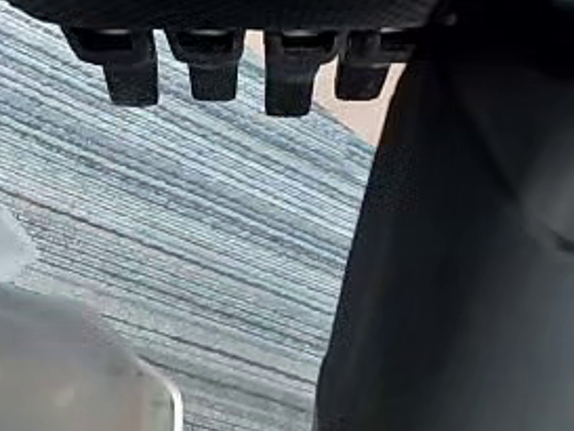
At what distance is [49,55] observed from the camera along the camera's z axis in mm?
477

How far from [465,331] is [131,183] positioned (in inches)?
18.45

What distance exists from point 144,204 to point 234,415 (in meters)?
0.19

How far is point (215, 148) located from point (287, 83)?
41.1 cm

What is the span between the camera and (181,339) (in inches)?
19.58

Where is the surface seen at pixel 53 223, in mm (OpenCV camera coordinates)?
(-175, 6, 460)

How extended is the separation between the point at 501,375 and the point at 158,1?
0.169ft

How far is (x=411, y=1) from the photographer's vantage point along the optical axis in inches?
2.47

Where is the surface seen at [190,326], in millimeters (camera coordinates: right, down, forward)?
(-78, 89, 502)

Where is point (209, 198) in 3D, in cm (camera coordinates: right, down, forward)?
(-6.7, -1.5, 53.1)

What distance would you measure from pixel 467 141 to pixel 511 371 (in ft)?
0.06

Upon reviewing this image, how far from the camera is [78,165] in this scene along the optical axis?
0.48m

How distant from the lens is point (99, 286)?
470 mm

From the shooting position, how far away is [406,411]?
0.179ft

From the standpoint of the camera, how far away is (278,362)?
53.9cm

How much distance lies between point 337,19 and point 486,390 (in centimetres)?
4.1

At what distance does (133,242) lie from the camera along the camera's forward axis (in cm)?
48.9

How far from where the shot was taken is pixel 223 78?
15.6cm
